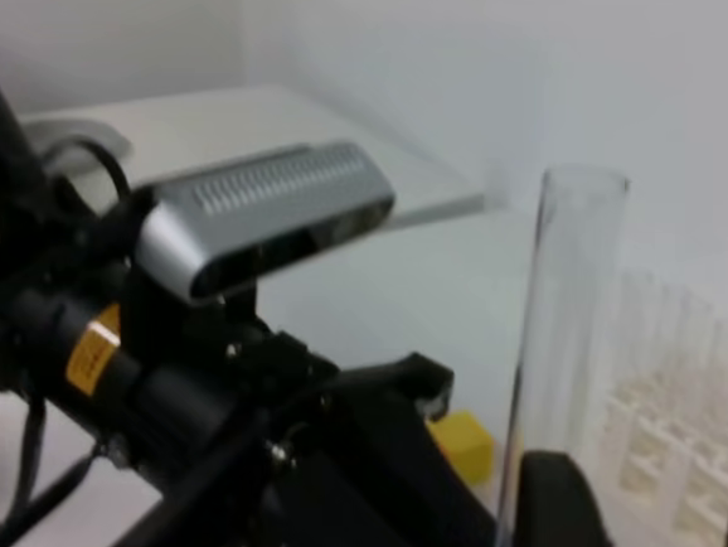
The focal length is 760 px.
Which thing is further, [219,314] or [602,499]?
[602,499]

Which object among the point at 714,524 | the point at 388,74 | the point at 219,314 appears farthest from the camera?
the point at 388,74

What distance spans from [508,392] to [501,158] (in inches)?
15.63

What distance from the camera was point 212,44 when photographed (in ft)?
4.641

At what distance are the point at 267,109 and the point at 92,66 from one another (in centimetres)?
34.4

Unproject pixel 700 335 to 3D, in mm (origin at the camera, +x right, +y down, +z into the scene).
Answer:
(205, 38, 472)

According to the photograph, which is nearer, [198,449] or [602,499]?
[198,449]

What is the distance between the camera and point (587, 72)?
2.551ft

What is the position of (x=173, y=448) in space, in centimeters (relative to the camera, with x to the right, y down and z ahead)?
(-5.7, 5.2, 22.7)

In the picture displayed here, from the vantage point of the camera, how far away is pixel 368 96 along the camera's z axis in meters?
1.170

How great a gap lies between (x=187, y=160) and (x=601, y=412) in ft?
2.304

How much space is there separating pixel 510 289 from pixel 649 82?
0.731 ft

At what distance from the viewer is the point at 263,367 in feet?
0.748

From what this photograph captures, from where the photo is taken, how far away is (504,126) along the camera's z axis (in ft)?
2.986

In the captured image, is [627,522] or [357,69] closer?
[627,522]

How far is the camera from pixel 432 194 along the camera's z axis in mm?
963

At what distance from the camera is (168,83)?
4.618 ft

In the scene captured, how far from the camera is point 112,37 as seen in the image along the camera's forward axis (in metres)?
1.327

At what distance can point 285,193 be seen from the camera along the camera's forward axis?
0.232 meters

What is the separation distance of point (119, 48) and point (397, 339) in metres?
0.923

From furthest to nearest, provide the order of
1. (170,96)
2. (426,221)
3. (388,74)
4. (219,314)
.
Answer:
(170,96) > (388,74) > (426,221) > (219,314)

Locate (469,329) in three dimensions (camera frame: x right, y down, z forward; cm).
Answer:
(9.4, 5.0, 68.5)

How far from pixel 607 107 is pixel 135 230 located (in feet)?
2.097
